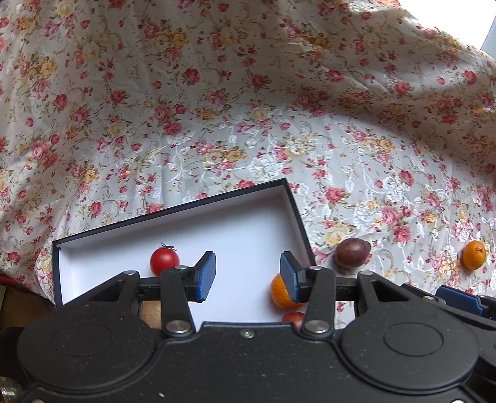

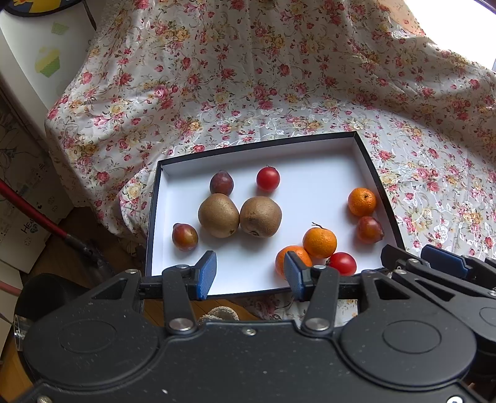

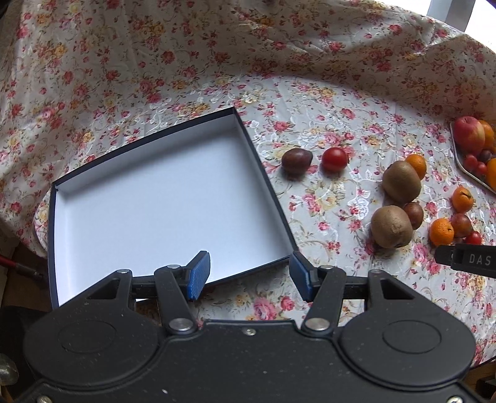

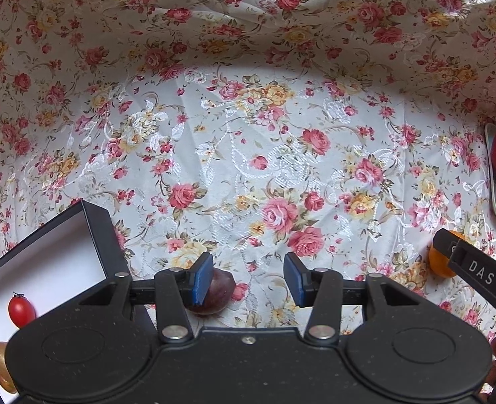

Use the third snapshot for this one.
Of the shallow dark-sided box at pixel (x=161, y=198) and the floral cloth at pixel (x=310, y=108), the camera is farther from the floral cloth.
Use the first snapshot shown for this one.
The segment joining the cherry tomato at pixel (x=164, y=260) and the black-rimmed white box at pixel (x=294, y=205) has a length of 14.8cm.
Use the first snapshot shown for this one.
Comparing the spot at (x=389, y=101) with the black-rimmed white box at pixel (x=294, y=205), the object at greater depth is the spot at (x=389, y=101).
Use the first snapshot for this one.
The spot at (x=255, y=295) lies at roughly 24.0cm from the camera.
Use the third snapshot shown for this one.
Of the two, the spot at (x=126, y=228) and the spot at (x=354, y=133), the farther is the spot at (x=354, y=133).
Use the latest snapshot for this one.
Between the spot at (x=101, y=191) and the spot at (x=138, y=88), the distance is 11.9cm.
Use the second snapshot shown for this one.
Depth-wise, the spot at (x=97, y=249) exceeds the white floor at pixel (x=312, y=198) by 42.9cm.
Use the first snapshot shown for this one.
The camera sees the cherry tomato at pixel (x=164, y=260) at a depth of 23.5cm.
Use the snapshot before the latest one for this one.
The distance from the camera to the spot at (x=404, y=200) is 25.9cm.
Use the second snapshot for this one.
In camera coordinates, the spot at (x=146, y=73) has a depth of 33.0cm.
